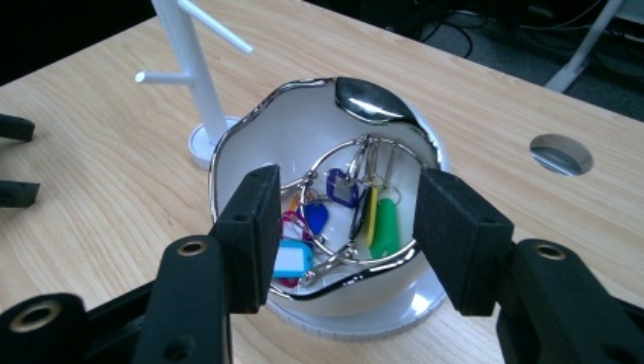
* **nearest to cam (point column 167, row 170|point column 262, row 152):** Point column 262, row 152
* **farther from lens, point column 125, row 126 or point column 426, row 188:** Point column 125, row 126
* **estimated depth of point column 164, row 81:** 9in
